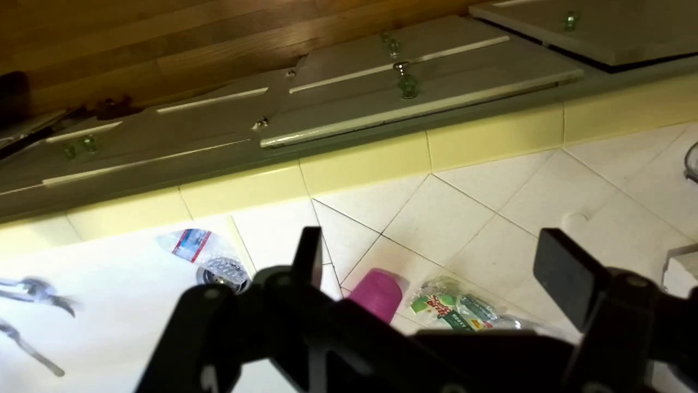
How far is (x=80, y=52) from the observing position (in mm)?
1289

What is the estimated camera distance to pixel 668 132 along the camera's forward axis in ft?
1.51

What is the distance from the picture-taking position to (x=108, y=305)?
0.83m

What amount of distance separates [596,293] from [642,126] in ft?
1.42

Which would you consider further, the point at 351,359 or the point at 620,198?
the point at 620,198

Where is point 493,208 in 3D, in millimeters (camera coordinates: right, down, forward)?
(182, 13, 514)

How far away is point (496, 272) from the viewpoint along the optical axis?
0.57m

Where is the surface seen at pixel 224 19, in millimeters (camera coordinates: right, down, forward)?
(-392, -548, 1230)

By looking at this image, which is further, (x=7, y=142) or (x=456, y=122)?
(x=7, y=142)

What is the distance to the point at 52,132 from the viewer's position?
1083 mm

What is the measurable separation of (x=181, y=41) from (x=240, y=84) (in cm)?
35.9

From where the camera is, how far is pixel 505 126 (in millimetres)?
453

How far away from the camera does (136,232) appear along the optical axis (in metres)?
0.53

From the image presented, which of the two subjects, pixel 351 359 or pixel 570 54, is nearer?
pixel 351 359

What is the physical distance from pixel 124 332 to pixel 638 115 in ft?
3.28

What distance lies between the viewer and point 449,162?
0.48 m

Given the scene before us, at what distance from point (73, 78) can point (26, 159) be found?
1.841 feet
